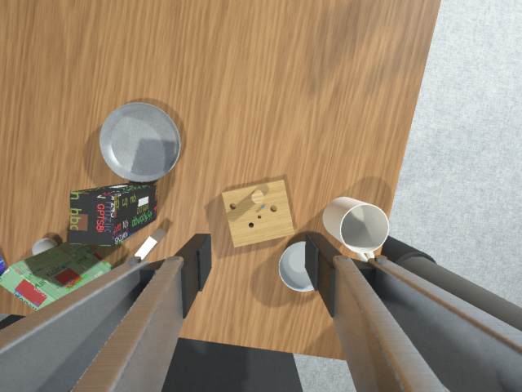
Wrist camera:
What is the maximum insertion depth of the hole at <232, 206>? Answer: 0.9 cm
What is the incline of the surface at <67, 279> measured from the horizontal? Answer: 90°
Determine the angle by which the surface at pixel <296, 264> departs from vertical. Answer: 90°
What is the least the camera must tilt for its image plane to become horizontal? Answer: 7°
